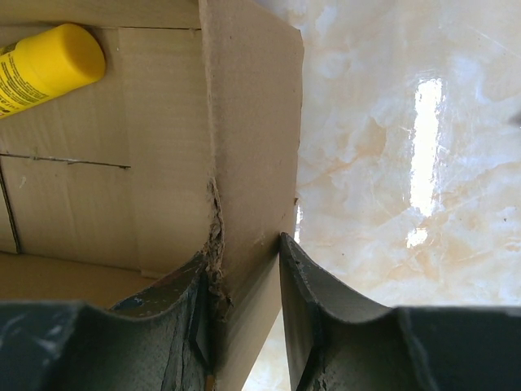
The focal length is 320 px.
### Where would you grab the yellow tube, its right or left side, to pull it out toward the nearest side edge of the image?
Left

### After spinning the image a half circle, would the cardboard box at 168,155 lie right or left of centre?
Right

